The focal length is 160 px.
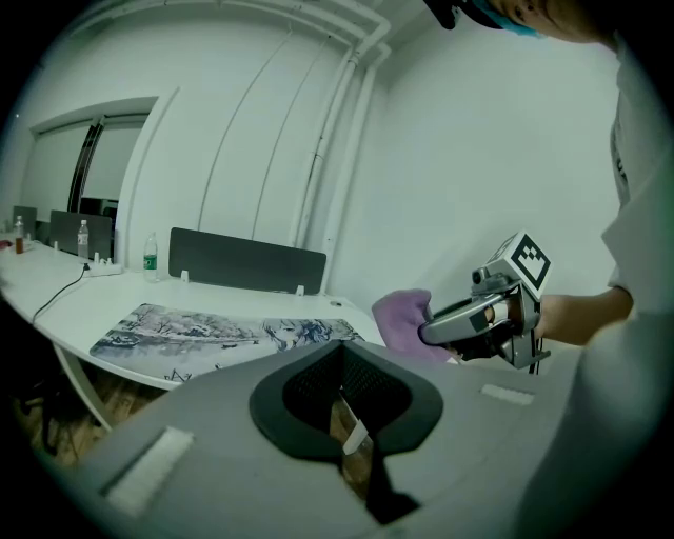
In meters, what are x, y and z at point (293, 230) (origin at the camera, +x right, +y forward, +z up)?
(-0.246, 0.812, 0.183)

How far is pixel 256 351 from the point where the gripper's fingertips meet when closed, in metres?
0.384

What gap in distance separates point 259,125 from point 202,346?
1.093m

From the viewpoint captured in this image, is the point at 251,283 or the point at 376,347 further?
the point at 251,283

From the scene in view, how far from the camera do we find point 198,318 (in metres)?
0.398

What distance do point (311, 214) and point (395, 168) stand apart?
542mm

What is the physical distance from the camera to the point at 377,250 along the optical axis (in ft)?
2.643

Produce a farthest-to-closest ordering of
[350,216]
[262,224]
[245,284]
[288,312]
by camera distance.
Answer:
[350,216], [262,224], [245,284], [288,312]

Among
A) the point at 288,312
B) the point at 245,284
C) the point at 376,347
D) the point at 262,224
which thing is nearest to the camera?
the point at 376,347

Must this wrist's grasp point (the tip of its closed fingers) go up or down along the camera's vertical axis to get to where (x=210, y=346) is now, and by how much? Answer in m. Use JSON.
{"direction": "down", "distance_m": 0.159}

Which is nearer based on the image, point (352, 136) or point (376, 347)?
point (376, 347)

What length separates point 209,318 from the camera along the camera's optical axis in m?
0.421

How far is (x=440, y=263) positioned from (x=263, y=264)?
78.7 centimetres

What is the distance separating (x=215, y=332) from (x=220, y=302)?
209 millimetres

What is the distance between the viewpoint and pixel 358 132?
0.863 metres

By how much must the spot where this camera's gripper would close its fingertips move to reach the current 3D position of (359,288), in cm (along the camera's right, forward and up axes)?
(10.6, 78.9, -8.8)

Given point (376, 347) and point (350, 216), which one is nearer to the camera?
point (376, 347)

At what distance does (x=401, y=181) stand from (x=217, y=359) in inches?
38.51

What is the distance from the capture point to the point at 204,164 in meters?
0.613

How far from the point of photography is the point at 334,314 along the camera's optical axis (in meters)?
0.718

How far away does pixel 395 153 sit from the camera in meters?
0.754

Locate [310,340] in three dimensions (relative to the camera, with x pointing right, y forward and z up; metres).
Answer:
(-0.095, 0.476, -0.245)

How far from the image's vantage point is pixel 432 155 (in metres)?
0.583

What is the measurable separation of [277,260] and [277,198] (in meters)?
0.363

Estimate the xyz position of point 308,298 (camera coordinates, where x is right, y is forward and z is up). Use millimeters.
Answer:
(-173, 847, -187)

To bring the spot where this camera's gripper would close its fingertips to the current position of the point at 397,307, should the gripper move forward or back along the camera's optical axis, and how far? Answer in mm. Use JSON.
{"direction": "forward", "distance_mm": 62}

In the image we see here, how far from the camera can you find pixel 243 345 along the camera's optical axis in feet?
1.200
